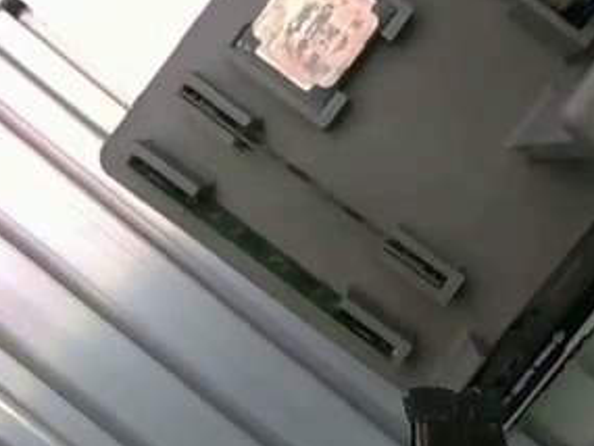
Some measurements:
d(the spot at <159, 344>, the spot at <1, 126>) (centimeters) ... 12.2
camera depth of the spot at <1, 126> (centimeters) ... 38.8
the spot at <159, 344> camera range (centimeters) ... 38.7
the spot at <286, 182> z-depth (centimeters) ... 36.4
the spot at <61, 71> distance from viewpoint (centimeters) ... 38.1
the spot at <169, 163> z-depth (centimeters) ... 35.4
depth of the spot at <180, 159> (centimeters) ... 37.0
